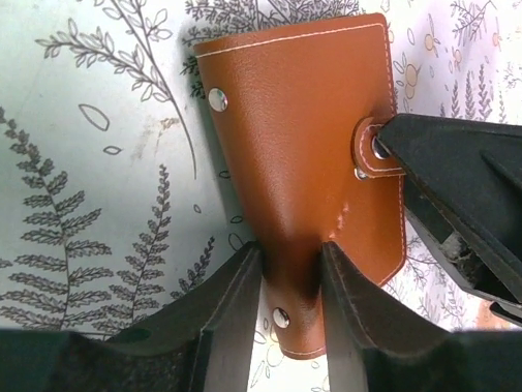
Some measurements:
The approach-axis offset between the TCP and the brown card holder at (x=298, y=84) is 1.2 in.
